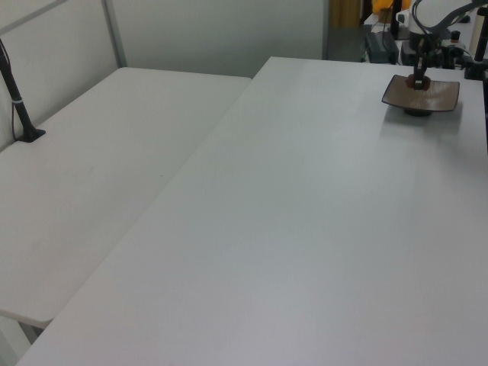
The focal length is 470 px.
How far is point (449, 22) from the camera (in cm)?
106.7
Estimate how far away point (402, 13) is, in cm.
126.9
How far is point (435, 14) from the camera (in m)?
1.07
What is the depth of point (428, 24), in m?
1.09
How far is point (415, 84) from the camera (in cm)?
135.7
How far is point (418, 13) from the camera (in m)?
1.10
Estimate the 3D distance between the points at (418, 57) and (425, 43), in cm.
4.6
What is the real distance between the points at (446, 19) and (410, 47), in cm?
22.1
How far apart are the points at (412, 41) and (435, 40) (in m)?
0.06
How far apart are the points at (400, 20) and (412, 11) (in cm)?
7.6
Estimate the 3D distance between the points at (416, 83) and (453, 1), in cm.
34.0
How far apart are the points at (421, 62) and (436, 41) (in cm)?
6.5
